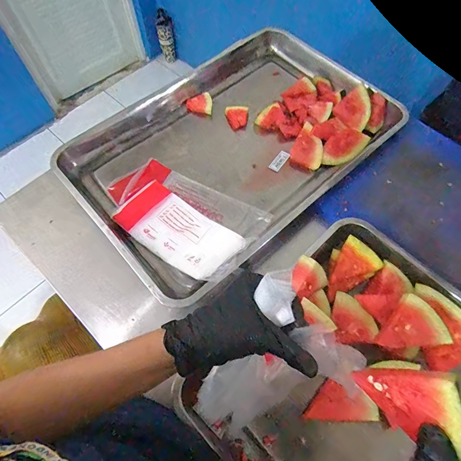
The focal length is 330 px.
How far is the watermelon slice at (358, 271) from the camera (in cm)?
49.9
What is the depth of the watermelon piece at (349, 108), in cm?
64.3
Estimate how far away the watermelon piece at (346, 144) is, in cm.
62.5
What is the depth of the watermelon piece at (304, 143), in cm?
63.6
